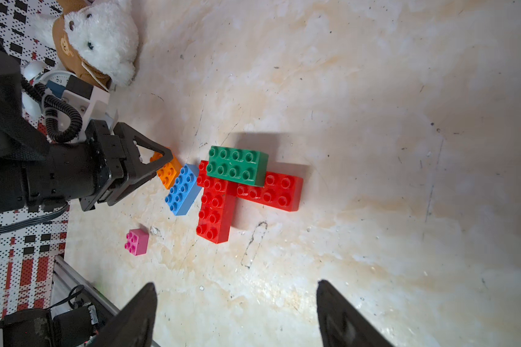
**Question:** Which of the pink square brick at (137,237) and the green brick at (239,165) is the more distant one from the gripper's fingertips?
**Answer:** The pink square brick.

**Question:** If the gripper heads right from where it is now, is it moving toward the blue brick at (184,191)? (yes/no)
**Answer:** No.

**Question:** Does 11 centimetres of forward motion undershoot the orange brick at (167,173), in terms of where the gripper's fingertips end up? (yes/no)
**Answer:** Yes.

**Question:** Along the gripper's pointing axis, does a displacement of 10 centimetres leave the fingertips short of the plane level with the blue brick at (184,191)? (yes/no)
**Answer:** Yes.

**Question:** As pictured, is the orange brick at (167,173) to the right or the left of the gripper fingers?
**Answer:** Left.

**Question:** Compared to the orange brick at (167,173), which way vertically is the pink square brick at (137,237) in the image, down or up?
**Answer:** Down.

